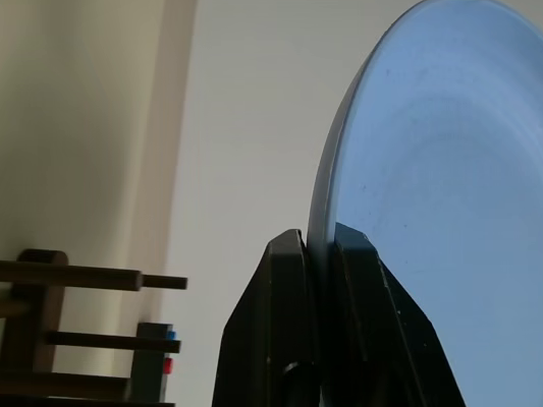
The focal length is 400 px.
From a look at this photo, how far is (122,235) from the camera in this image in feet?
1.147

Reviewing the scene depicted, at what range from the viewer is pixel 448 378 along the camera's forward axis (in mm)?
61

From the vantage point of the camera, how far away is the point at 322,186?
0.285 ft

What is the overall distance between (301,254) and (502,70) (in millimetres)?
141

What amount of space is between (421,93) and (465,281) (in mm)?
70

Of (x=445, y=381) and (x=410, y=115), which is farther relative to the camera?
(x=410, y=115)

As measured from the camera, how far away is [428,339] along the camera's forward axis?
64 millimetres

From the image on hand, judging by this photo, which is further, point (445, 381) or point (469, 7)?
point (469, 7)

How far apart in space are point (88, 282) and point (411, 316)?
6.15 inches

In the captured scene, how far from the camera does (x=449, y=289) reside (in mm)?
138

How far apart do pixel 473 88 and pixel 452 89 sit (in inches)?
0.52

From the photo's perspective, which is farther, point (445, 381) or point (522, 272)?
point (522, 272)

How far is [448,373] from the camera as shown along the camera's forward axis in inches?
2.41

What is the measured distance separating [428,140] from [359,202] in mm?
46

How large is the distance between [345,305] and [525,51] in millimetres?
159

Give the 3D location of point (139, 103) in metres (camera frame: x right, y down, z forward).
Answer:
(-0.127, -0.096, 0.380)

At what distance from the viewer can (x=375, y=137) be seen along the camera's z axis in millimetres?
125

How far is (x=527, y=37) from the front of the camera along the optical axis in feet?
0.537

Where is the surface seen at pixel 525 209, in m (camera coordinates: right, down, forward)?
(0.111, 0.002, 0.172)

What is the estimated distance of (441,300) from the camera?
13.5 centimetres

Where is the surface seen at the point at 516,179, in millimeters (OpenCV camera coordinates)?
(106, -10, 171)
